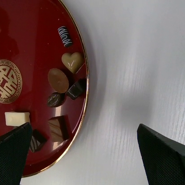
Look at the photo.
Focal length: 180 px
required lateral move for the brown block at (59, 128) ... Left.
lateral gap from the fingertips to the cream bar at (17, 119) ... Left by 0.102 m.
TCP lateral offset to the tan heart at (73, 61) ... Left by 0.016 m.
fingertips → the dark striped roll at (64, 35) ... 0.137 m.
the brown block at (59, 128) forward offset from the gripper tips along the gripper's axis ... 0.049 m.
